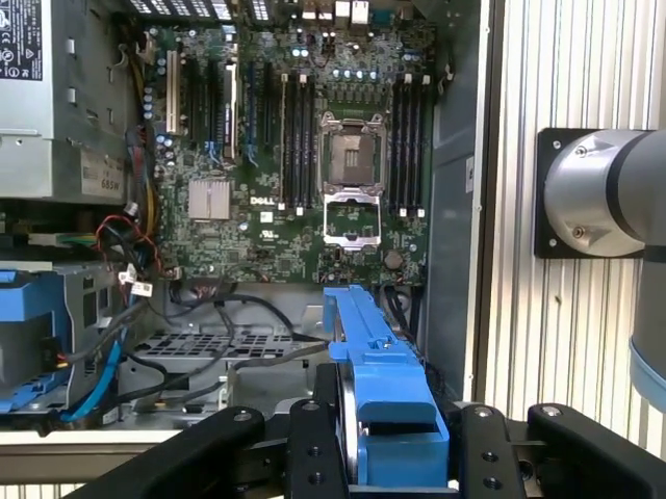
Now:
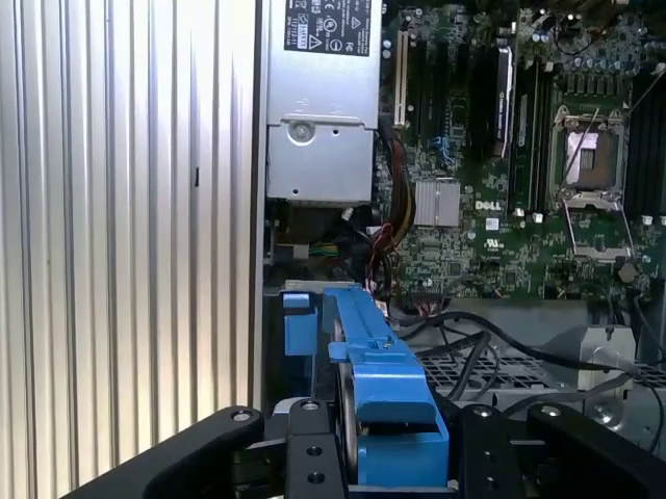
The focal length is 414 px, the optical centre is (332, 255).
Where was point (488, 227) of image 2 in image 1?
[263, 219]
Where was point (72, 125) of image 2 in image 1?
out of view
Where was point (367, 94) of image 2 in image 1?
[43, 111]
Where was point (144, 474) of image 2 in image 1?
on the gripper
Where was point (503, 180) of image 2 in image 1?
[274, 178]
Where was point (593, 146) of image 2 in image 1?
[357, 146]
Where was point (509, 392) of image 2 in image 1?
[234, 361]
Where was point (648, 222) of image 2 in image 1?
[409, 215]
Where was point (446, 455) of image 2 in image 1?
on the gripper
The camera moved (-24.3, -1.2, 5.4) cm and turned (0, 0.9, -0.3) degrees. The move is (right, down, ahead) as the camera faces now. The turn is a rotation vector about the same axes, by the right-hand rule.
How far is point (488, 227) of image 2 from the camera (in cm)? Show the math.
In image 1: (263, 219)
Lens distortion: small
Without the rotation = (263, 219) rotated by (0, -0.9, 0.3) degrees = (256, 219)
Disparity in x = 256 - 488 = -232 px
Pixels from centre = 256 - 332 = -76 px
Depth = (focal length * move right - pixels from centre * move ahead) / disparity = (414 * (-24.3) - (-76) * 5.4) / (-232) = (-10060.2 - (-410.4)) / (-232) = -9649.8 / (-232) = 41.6 cm
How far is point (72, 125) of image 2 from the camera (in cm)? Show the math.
In image 1: out of view, so can't triangulate
Depth by eye ~ 39.6 cm
